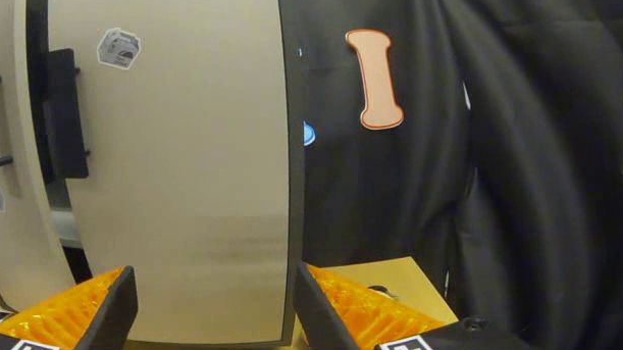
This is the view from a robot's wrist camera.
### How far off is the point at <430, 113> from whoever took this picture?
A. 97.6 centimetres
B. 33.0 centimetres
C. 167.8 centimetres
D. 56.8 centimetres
A.

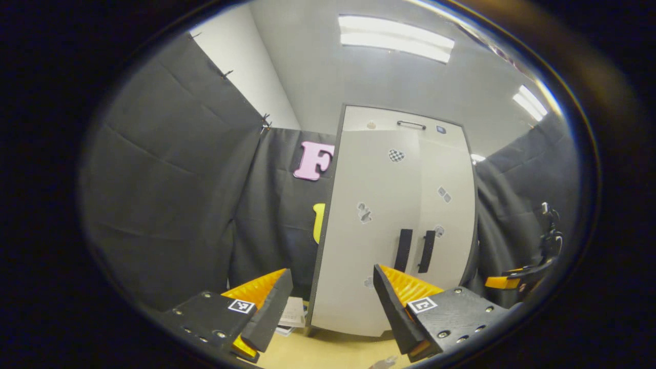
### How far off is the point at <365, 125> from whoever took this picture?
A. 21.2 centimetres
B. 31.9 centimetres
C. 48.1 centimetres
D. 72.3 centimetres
A.

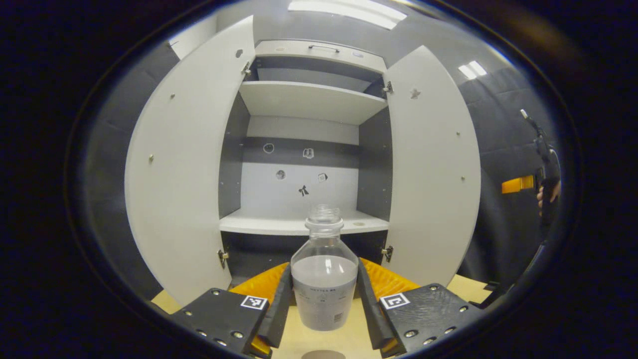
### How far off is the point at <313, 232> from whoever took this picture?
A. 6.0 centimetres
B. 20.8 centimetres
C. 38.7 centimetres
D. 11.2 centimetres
D.

